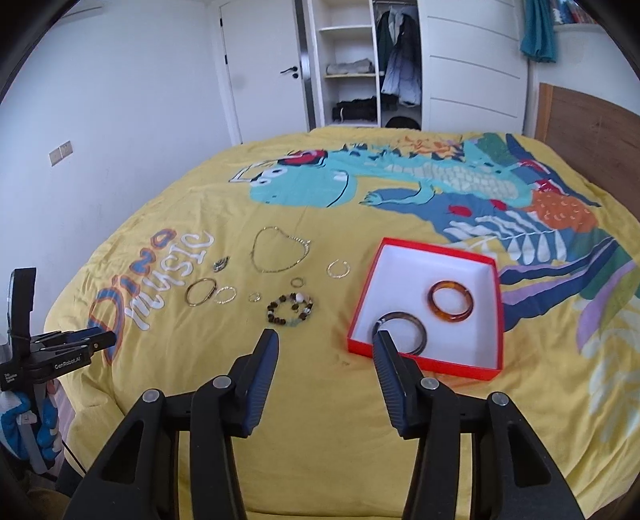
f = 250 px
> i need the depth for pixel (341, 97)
Roughly 162.7 centimetres.
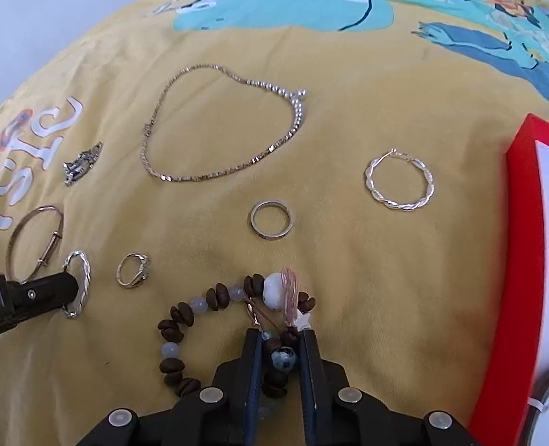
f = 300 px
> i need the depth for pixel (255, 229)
Roughly 14.2 centimetres.
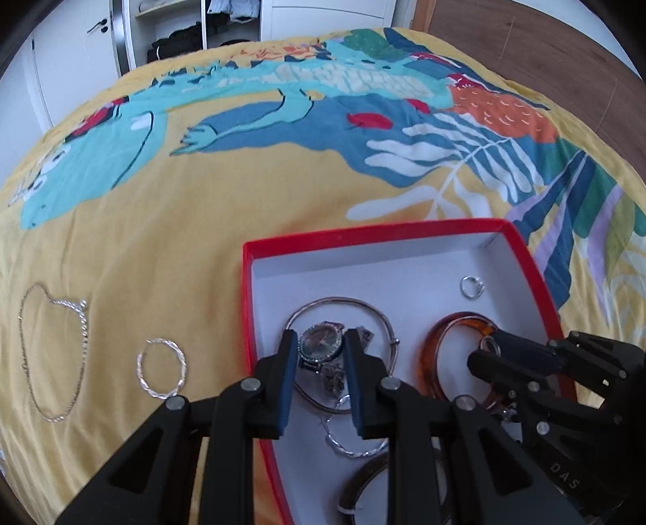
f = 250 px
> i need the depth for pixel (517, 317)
Roughly 15.2 centimetres.
